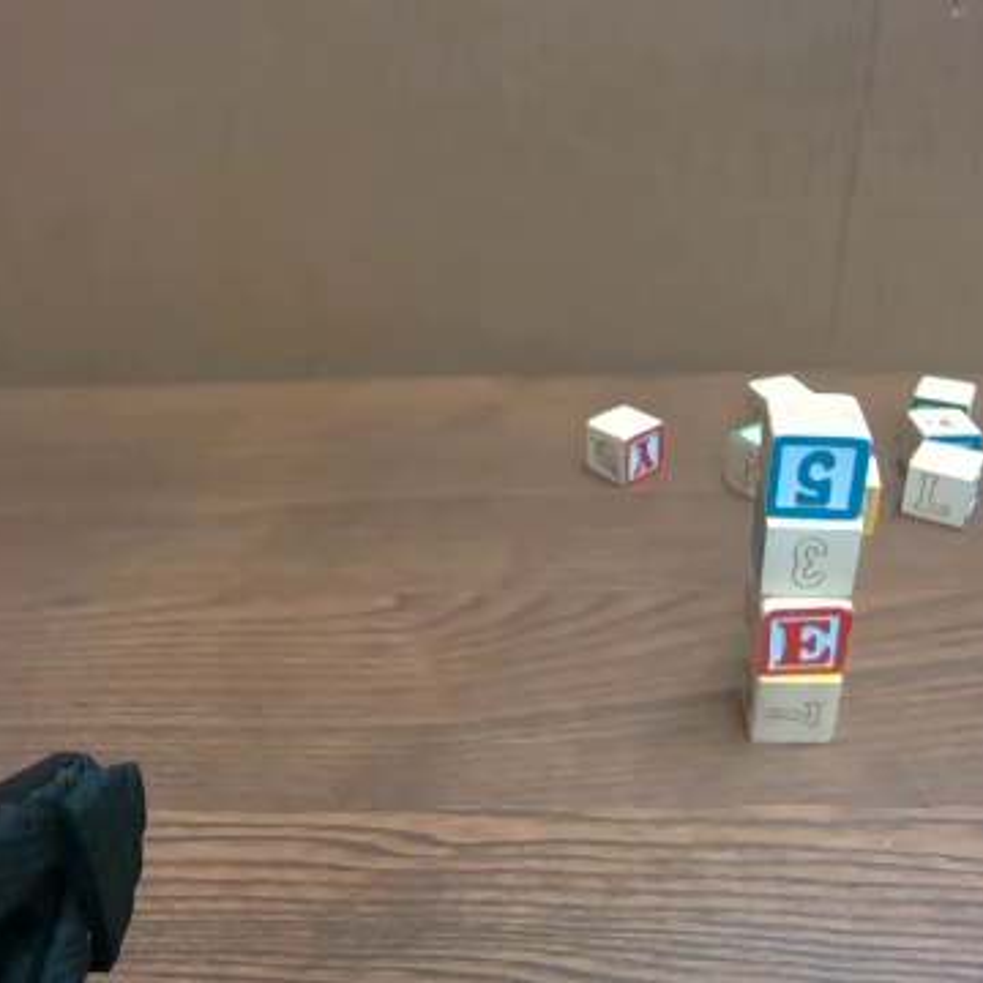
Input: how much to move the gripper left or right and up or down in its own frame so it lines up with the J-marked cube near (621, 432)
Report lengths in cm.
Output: Right by 3.7 cm / down by 10.6 cm
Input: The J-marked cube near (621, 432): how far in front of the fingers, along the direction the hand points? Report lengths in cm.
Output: 36.7 cm
